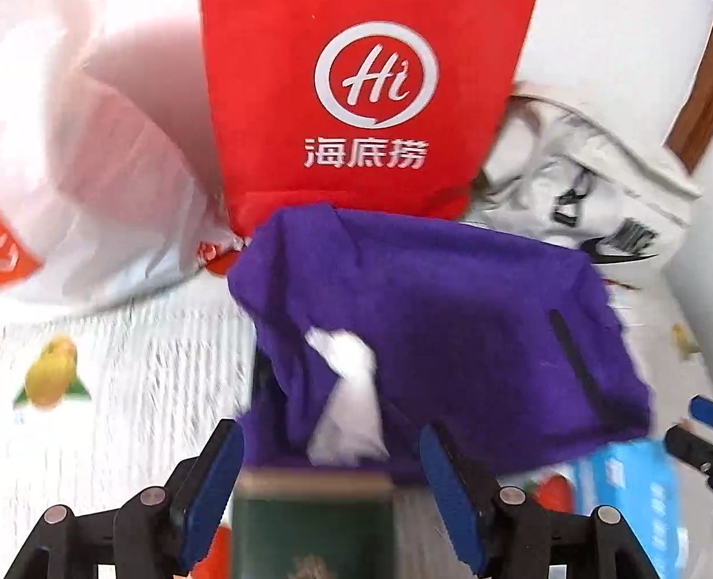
Question: Does pixel (221,545) sit beyond the 40 centimetres mark from the camera? Answer yes or no.
Answer: No

Question: distance camera pixel (265,100)
(in cm) Use a full sentence.
Answer: The camera sees pixel (265,100) at a depth of 21.4 centimetres.

Question: am i right that pixel (450,390) is further from camera than pixel (483,510)
Answer yes or no.
Answer: Yes

Question: Estimate how far pixel (412,120) lies from pixel (483,510) in the physical scene. (in cm) Use a full sentence.
Answer: Taking depth into account, pixel (483,510) and pixel (412,120) are 25.5 centimetres apart.

Question: From the camera, how far is pixel (247,280)? (in cm) Use a full sentence.
Answer: Pixel (247,280) lies at roughly 23.5 centimetres from the camera.

Question: How far back from the lens is pixel (279,506)? (in cm) Use a full sentence.
Answer: Measured from the camera, pixel (279,506) is 13.4 centimetres away.

